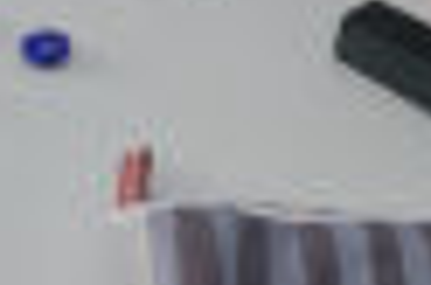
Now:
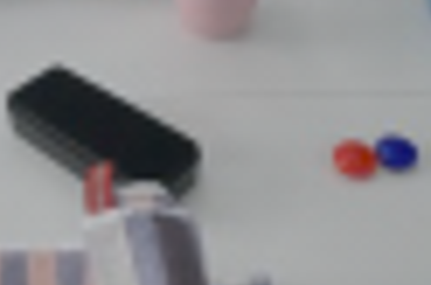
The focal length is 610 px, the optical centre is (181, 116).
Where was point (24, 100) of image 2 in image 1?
[361, 24]
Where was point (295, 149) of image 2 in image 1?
out of view
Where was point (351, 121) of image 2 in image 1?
out of view
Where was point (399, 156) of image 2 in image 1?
out of view
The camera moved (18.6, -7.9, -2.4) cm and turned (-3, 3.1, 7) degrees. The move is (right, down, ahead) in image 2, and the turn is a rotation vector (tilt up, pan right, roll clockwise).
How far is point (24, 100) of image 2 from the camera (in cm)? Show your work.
In image 1: (361, 24)
Lens distortion: too large to triangulate
Estimated depth ≈ 39.2 cm
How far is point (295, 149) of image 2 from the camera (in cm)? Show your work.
In image 1: out of view, so can't triangulate
Estimated depth ≈ 41.7 cm
